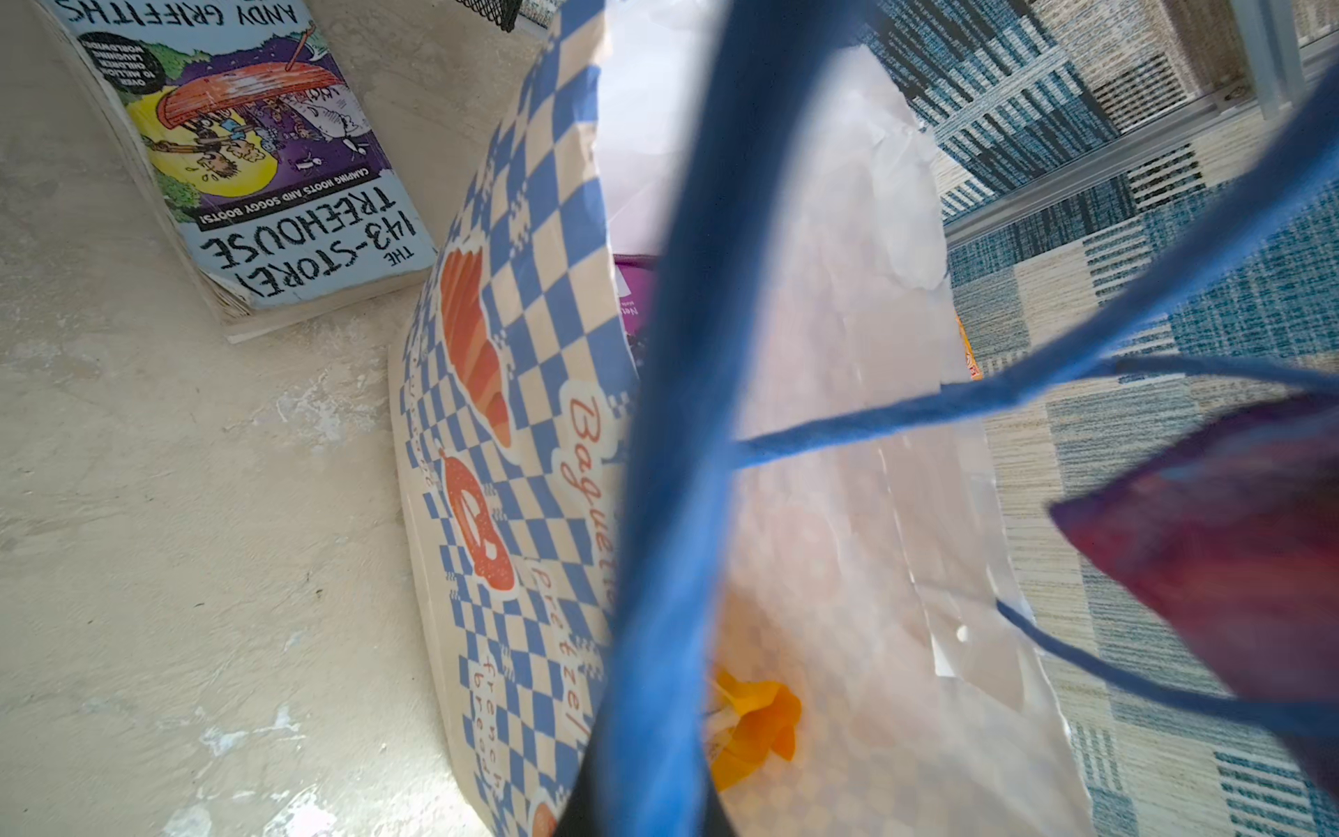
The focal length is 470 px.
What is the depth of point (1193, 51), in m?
0.527
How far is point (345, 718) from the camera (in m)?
0.267
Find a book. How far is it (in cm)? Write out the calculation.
Position in the image: (216, 85)
Endpoints: (141, 190), (341, 74)
Size in the image = √((341 − 141)² + (190 − 74)²) = 231 px
True size ≈ 13.8 cm
Distance = focal length × true size / size in the image = 470 × 13.8 / 231 = 28.1 cm
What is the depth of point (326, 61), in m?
0.313
